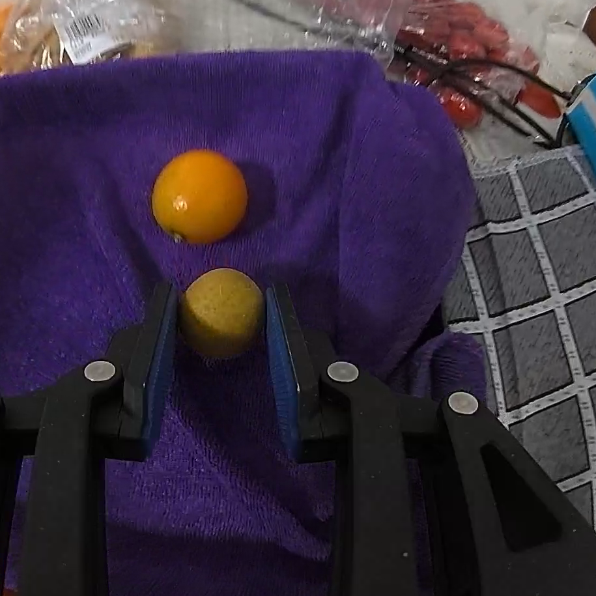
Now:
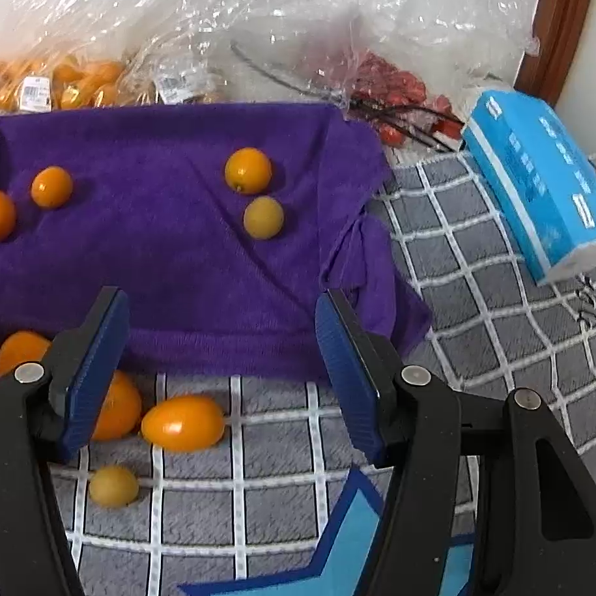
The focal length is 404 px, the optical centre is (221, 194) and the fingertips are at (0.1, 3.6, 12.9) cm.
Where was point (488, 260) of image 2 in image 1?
out of view
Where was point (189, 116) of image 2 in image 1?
[101, 84]
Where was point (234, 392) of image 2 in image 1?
out of view
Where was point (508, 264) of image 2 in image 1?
out of view
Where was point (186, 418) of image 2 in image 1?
out of view
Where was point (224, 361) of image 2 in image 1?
out of view
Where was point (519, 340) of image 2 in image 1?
out of view
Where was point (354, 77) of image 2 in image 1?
[403, 1]
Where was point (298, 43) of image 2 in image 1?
out of view
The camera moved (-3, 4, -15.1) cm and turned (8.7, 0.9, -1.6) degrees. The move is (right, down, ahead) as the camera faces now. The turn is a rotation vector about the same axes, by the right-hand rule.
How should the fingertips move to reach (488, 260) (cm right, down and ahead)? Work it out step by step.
Same point in image 1: out of view, so can't triangulate
Estimated depth ~ 23.2 cm
Right of the camera ~ 18.5 cm
Down from the camera ~ 4.6 cm
Offset = (right, down, depth) - fingertips = (18.5, 4.6, 23.2) - (0.1, 3.6, 12.9) = (18.4, 1.0, 10.3) cm
If I closed now, would that point be between the fingertips? no
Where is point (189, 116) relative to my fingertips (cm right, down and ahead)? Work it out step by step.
Same point in image 1: (101, 84)
Lens distortion: small
Without the rotation = (101, 84) rotated by (-8.7, -0.9, 1.6) degrees = (100, 144)
Disparity in x = 100 - 189 = -89 px
Pixels from centre = 100 - 221 = -121 px
Depth = (focal length * move right - pixels from centre * move ahead) / disparity = (404 * (-3) - (-121) * (-15.1)) / (-89) = (-1212 - 1827.1) / (-89) = -3039.1 / (-89) = 34.1 cm
Right of the camera = (x - centre x) * depth / focal length = (189 - 221) * 34.1 / 404 = -2.7 cm
Down from the camera = (y - centre y) * depth / focal length = (116 - 194) * 34.1 / 404 = -6.6 cm
Offset = (right, down, depth) - fingertips = (-2.7, -6.6, 34.1) - (0.1, 3.6, 12.9) = (-2.8, -10.2, 21.2) cm
If I closed now, would that point be between the fingertips? no
